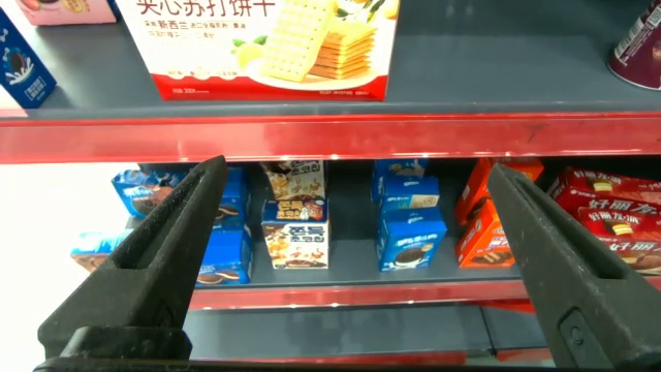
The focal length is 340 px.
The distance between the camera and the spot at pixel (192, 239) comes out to 10.0 cm.
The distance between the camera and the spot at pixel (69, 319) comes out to 6.9 cm.
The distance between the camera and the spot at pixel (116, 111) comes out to 31.4 cm.
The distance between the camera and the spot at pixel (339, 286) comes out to 63.2 cm.
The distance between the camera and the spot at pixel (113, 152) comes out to 32.8 cm.
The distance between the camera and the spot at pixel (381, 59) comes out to 28.3 cm.
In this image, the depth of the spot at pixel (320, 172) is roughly 65.5 cm.
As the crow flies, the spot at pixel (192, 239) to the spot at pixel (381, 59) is 23.6 cm.
